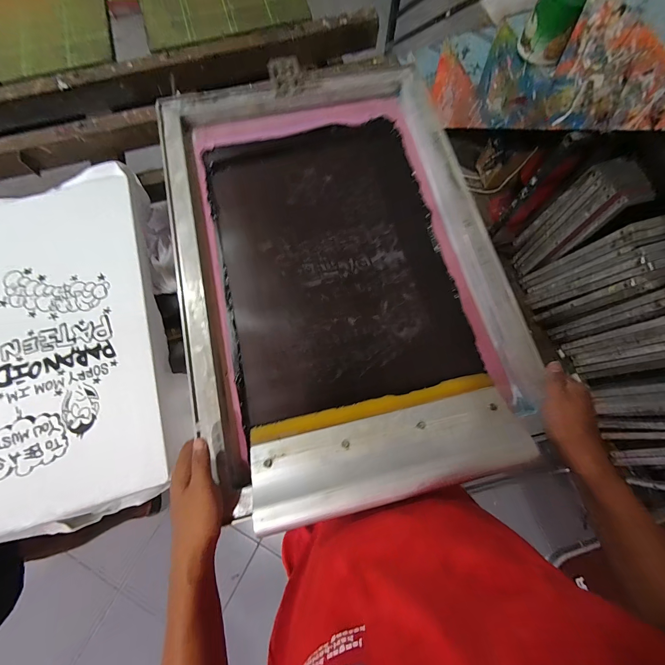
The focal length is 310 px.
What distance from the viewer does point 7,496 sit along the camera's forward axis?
0.465m

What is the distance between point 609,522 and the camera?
33.3cm

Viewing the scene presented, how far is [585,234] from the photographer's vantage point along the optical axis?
3.504ft

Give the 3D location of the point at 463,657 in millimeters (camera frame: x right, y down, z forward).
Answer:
(80, 198, 186)

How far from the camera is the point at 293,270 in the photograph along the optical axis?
0.469m

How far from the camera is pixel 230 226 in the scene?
1.614ft

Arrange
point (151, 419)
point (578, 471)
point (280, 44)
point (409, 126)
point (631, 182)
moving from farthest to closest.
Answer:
point (631, 182)
point (280, 44)
point (409, 126)
point (151, 419)
point (578, 471)

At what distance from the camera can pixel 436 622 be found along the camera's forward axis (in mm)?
214

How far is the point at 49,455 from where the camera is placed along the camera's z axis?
486mm

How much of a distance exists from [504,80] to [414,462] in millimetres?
1320

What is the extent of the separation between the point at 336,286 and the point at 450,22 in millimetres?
1713

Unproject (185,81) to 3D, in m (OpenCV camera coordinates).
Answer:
(-0.322, -0.549, 0.670)

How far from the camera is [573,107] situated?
848mm

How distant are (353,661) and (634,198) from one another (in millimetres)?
1504

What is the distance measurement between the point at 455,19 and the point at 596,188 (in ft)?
3.517

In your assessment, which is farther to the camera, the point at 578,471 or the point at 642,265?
the point at 642,265

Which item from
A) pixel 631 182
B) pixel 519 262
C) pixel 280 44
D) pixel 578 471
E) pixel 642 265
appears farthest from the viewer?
pixel 519 262

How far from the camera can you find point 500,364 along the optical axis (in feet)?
1.445

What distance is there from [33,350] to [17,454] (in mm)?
169

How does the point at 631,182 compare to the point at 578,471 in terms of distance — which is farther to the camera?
the point at 631,182

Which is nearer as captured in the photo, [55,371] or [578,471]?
[578,471]

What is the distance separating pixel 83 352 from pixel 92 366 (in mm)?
32

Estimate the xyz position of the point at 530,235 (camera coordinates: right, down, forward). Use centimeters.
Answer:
(86.7, -42.7, 134.1)
